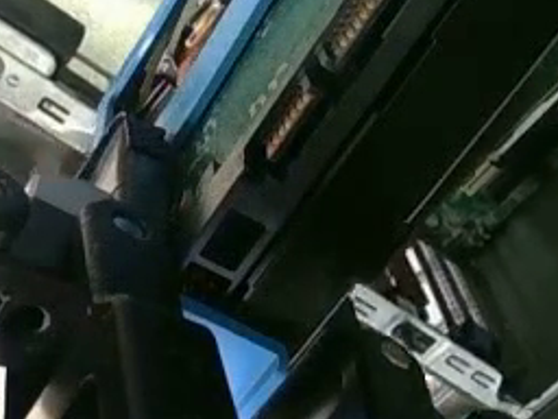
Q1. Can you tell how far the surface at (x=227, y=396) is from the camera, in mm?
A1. 91 mm.

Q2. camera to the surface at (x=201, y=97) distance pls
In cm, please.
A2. 14.8 cm.

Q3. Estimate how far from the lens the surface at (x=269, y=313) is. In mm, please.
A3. 129 mm.

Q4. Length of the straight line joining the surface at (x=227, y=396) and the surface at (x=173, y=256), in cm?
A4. 3.4 cm.

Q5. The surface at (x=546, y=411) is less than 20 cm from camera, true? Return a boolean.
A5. False

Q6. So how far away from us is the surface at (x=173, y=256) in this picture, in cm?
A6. 12.1 cm.

